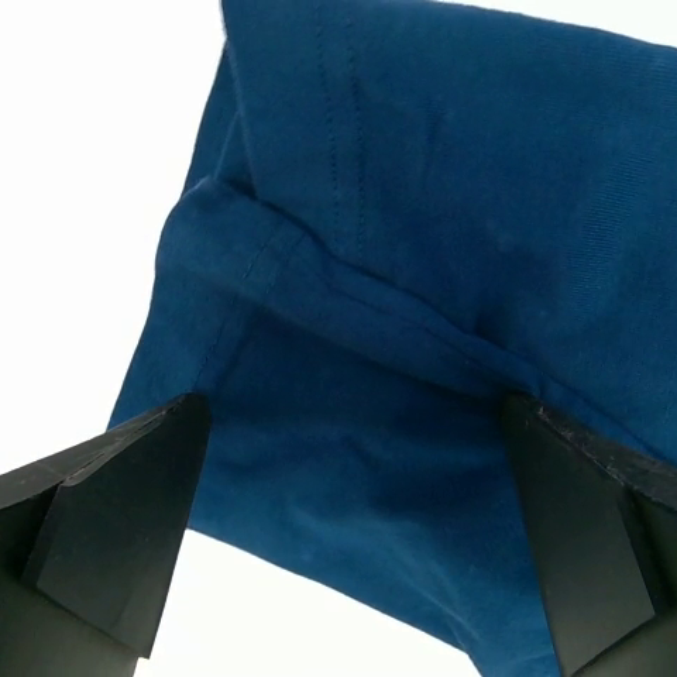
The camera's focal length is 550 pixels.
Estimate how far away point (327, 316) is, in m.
0.142
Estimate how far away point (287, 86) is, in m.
0.124
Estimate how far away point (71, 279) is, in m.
0.162
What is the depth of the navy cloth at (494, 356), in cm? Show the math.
True size ≈ 16.3 cm
Endpoints: (421, 627), (584, 28)
Apparent size = sqrt((584 - 421)^2 + (627 - 28)^2) = 621 px
Distance from the camera = focal length * true size / apparent size = 550 * 16.3 / 621 = 14.4 cm
